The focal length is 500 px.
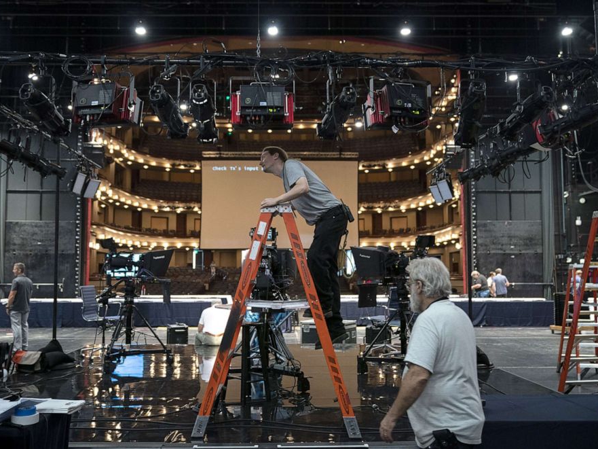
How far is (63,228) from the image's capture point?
18.7 metres

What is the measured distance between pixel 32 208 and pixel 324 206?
1837 centimetres

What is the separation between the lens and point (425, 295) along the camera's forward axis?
97.6 inches

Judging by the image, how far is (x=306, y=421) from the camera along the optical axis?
3.61 meters

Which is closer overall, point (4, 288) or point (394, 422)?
point (394, 422)

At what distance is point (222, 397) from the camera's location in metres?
4.15

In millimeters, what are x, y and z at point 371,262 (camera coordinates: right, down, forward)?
(765, 401, 5274)

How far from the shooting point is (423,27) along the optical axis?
14.6 m

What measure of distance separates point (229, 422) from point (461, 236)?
2132cm

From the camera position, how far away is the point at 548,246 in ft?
62.0

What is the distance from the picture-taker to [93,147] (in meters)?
15.7

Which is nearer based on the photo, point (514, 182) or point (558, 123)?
point (558, 123)

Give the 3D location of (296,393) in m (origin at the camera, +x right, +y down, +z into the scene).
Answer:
(-0.02, 1.53, 4.51)

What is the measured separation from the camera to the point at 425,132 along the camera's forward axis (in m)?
33.7

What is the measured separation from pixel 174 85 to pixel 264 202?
1691 cm

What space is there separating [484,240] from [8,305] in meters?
15.8

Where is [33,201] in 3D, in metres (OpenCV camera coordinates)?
(-10.33, -0.90, 19.21)

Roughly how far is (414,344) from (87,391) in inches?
145

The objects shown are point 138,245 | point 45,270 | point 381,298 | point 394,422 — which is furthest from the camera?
point 138,245

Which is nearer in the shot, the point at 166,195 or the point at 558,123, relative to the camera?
the point at 558,123

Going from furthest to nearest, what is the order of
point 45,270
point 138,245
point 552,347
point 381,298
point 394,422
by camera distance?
point 138,245 → point 45,270 → point 381,298 → point 552,347 → point 394,422

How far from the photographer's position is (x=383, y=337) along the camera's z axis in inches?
322

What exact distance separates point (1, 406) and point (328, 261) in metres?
2.42
